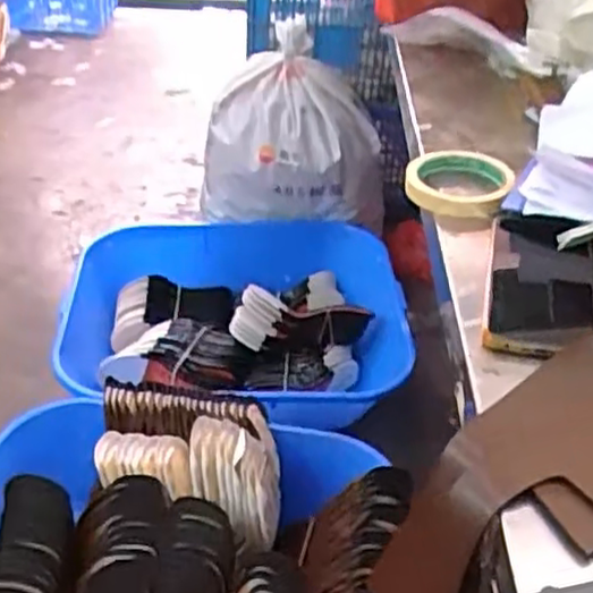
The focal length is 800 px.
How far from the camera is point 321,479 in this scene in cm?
121.5

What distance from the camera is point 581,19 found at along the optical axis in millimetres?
822

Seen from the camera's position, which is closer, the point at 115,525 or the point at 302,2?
the point at 115,525

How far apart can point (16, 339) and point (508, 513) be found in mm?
1358

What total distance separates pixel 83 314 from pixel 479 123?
3.083 ft

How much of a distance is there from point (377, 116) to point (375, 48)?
0.201m

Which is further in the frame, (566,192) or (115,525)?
(115,525)

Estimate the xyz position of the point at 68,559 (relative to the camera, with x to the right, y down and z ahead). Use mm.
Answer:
(-270, 311, 962)

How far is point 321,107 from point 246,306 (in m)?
0.421

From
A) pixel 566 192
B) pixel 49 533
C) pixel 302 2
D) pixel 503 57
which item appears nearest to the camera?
pixel 566 192

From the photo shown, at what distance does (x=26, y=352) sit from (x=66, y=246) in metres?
0.318

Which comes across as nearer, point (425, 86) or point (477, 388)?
point (477, 388)

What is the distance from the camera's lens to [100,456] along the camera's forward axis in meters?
1.062

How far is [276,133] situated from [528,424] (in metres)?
1.220

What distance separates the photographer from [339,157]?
1611mm

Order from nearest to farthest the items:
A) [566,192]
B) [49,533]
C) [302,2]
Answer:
1. [566,192]
2. [49,533]
3. [302,2]

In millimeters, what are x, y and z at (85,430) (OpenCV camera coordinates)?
(-311, 197, 1187)

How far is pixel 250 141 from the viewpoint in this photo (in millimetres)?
1588

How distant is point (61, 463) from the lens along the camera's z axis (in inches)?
45.69

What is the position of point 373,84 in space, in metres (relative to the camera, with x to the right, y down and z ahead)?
(0.173, -0.476, 1.767)

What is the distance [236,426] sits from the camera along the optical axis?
1.100 meters

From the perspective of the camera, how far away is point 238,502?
1.040 meters

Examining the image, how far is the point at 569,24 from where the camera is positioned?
32.67 inches
